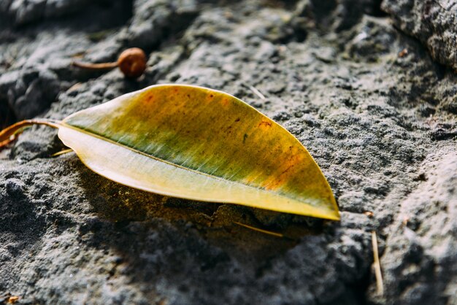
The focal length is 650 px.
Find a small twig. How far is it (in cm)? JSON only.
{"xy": [377, 265], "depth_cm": 16.1}
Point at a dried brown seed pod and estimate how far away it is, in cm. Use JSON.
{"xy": [123, 62], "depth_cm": 22.8}
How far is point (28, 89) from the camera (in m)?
0.23
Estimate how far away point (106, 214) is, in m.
0.18
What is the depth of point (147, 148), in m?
0.18
